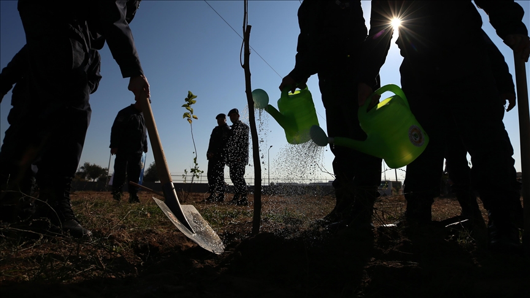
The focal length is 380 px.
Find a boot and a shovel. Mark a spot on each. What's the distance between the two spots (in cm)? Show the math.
Boot: pixel (59, 211), depth ≈ 185.8 cm
Shovel: pixel (170, 200), depth ≈ 177.9 cm
Offset in the image plane ≈ 56.0 cm
Depth offset = 185.8 − 177.9 = 7.9 cm
Total distance = √(offset in the image plane² + depth offset²) = √(56.0² + 7.9²) = 56.6 cm
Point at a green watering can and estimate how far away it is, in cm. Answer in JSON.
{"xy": [384, 130], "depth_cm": 191.0}
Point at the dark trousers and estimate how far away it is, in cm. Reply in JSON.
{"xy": [471, 123], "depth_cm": 188.4}
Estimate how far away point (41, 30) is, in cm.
183.7
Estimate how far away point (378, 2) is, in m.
2.182
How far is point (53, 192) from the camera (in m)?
1.911
